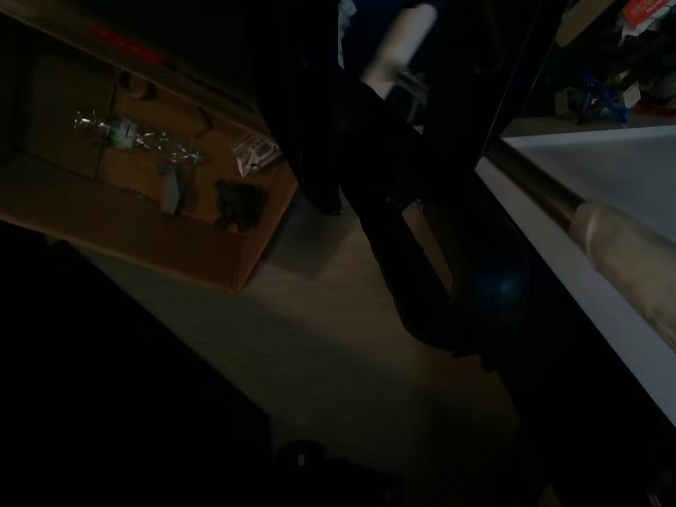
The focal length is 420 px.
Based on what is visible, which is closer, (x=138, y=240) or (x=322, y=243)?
(x=138, y=240)

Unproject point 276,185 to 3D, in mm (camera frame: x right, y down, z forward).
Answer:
(-100, -123, 696)

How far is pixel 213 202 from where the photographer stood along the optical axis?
73.6 cm

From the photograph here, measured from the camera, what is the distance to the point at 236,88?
2.085 feet

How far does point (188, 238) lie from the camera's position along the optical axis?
0.71 m

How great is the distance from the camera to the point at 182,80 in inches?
21.25

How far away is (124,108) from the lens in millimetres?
643

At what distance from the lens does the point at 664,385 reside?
32.8 centimetres

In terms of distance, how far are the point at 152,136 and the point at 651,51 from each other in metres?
0.80

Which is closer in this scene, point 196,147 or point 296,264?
point 196,147

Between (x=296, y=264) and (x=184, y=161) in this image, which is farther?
(x=296, y=264)

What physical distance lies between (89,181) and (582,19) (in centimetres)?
82.9

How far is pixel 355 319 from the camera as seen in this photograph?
939mm

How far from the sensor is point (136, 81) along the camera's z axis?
2.024ft

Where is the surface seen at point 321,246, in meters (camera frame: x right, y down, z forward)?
(-0.029, -0.026, 0.831)

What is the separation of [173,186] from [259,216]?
147 millimetres

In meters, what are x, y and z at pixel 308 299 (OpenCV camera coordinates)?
(-0.059, 0.085, 0.900)

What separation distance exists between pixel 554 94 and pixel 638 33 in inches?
5.57

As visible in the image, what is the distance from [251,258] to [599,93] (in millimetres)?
636

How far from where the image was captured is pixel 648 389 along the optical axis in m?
0.33

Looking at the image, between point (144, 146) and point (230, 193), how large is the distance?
152 millimetres
